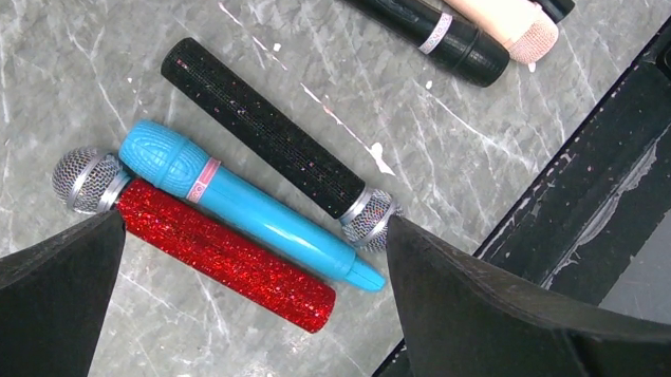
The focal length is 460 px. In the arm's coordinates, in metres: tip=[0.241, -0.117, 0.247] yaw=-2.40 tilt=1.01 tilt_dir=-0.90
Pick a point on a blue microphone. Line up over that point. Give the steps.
Blue microphone: at (160, 154)
Where the gripper would land: (233, 223)
Error right in the picture ≈ -0.056 m
Error up in the picture ≈ 0.050 m
Picture right, in the arm's axes = (cos(yaw), sin(yaw)) = (cos(-2.40), sin(-2.40)) = (-0.737, -0.675)
Picture up, in the arm's axes = (-sin(yaw), cos(yaw)) = (0.675, -0.737)
Move = error right · picture right + error up · picture up = -0.056 · (-0.737, -0.675) + 0.050 · (0.675, -0.737) = (0.075, 0.001) m
Target = tip + move = (0.241, -0.117) + (0.075, 0.001) = (0.316, -0.116) m
Length of the move = √(0.075² + 0.001²) = 0.075 m
Already lined up (within 0.02 m)? 0.075 ≥ 0.02, so no
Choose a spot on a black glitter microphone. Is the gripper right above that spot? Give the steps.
Black glitter microphone: at (361, 205)
Where the gripper would land: (233, 223)
Error right in the picture ≈ 0.098 m
Error up in the picture ≈ 0.015 m
Picture right, in the arm's axes = (cos(yaw), sin(yaw)) = (cos(-2.40), sin(-2.40)) = (-0.737, -0.675)
Picture up, in the arm's axes = (-sin(yaw), cos(yaw)) = (0.675, -0.737)
Move = error right · picture right + error up · picture up = 0.098 · (-0.737, -0.675) + 0.015 · (0.675, -0.737) = (-0.062, -0.077) m
Target = tip + move = (0.241, -0.117) + (-0.062, -0.077) = (0.179, -0.194) m
Length of the move = √((-0.062)² + (-0.077)²) = 0.099 m
Lined up (within 0.02 m)? 0.099 ≥ 0.02, so no
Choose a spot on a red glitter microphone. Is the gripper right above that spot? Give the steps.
Red glitter microphone: at (94, 186)
Where the gripper would land: (233, 223)
Error right in the picture ≈ -0.101 m
Error up in the picture ≈ 0.025 m
Picture right, in the arm's axes = (cos(yaw), sin(yaw)) = (cos(-2.40), sin(-2.40)) = (-0.737, -0.675)
Picture up, in the arm's axes = (-sin(yaw), cos(yaw)) = (0.675, -0.737)
Move = error right · picture right + error up · picture up = -0.101 · (-0.737, -0.675) + 0.025 · (0.675, -0.737) = (0.091, 0.050) m
Target = tip + move = (0.241, -0.117) + (0.091, 0.050) = (0.332, -0.067) m
Length of the move = √(0.091² + 0.050²) = 0.104 m
Lined up (within 0.02 m)? 0.104 ≥ 0.02, so no
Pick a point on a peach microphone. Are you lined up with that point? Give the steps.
Peach microphone: at (505, 14)
Where the gripper would land: (233, 223)
Error right in the picture ≈ 0.226 m
Error up in the picture ≈ 0.180 m
Picture right, in the arm's axes = (cos(yaw), sin(yaw)) = (cos(-2.40), sin(-2.40)) = (-0.737, -0.675)
Picture up, in the arm's axes = (-sin(yaw), cos(yaw)) = (0.675, -0.737)
Move = error right · picture right + error up · picture up = 0.226 · (-0.737, -0.675) + 0.180 · (0.675, -0.737) = (-0.045, -0.285) m
Target = tip + move = (0.241, -0.117) + (-0.045, -0.285) = (0.196, -0.402) m
Length of the move = √((-0.045)² + (-0.285)²) = 0.289 m
Lined up (within 0.02 m)? 0.289 ≥ 0.02, so no
